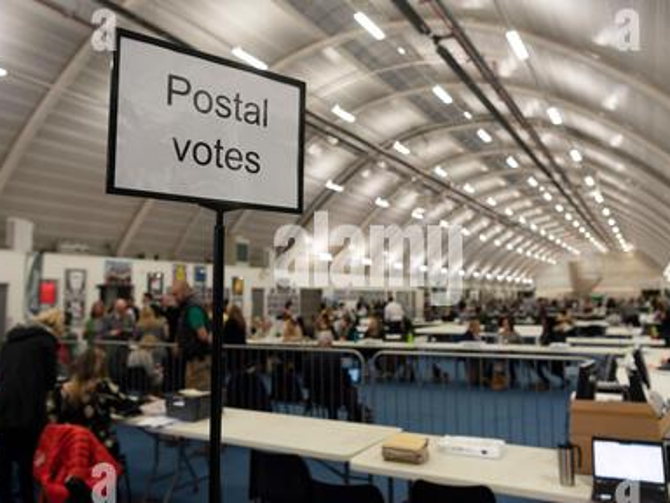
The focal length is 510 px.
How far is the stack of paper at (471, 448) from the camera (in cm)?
290.0
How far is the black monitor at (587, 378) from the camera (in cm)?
277.3
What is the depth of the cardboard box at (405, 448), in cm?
276.0
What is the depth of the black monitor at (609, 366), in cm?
509.4
